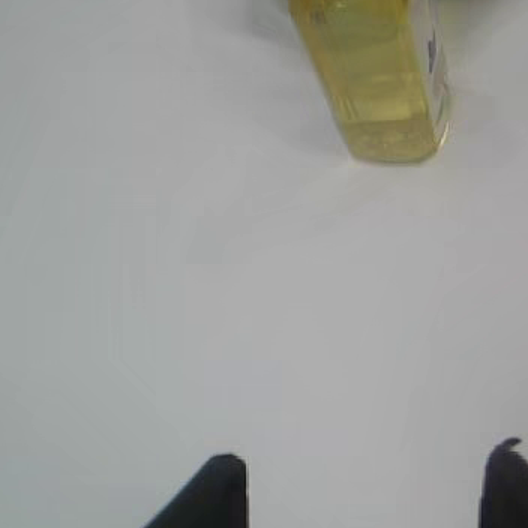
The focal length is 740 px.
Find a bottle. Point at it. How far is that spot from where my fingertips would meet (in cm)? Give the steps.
Where the fingertips would meet: pixel (362, 505), depth ≈ 12.0 cm
Bottle: pixel (378, 66), depth ≈ 36.3 cm
Ahead = object depth - fingertip depth = 36.3 - 12.0 = 24.3 cm
Right of the fingertips ≈ 1.2 cm
Down from the fingertips ≈ -15.1 cm
Distance = √(ahead² + right² + down²) = √(24.3² + 1.2² + (-15.1)²) = 28.6 cm
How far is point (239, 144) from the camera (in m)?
0.47
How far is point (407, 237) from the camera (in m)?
0.42
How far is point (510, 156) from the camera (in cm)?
42.7
